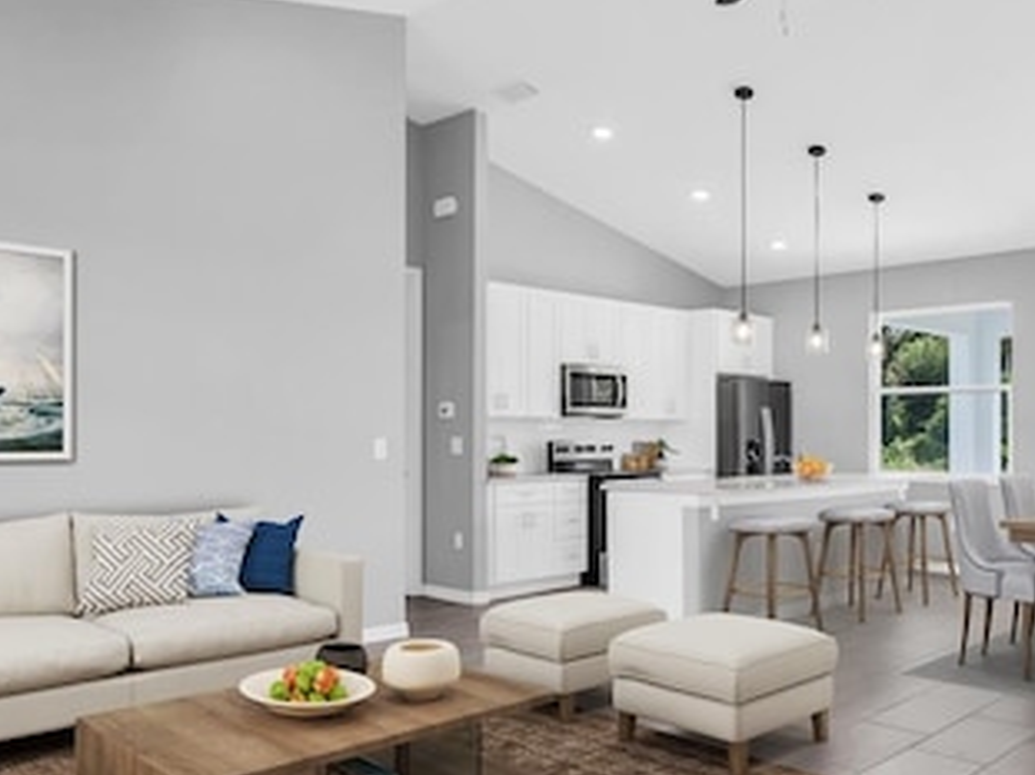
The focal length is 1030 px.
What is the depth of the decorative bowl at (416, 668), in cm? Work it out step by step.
Edges: (379, 668), (463, 668)
Actual size ≈ 24.6 cm
Apparent size = 463 - 379 = 84 px
Distance = focal length * actual size / apparent size = 1030 * 24.6 / 84 = 301.6 cm
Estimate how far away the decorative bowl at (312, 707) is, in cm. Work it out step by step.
Edges: (237, 683), (371, 698)
Actual size ≈ 37.6 cm
Apparent size = sqrt((371 - 237)^2 + (698 - 683)^2) = 135 px
Distance = focal length * actual size / apparent size = 1030 * 37.6 / 135 = 286.9 cm
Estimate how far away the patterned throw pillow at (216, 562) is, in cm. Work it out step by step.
Edges: (219, 518), (219, 597)
Actual size ≈ 34.1 cm
Apparent size = 597 - 518 = 79 px
Distance = focal length * actual size / apparent size = 1030 * 34.1 / 79 = 444.6 cm
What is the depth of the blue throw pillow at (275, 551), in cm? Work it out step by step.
Edges: (272, 520), (272, 594)
Actual size ≈ 32.9 cm
Apparent size = 594 - 520 = 74 px
Distance = focal length * actual size / apparent size = 1030 * 32.9 / 74 = 457.9 cm
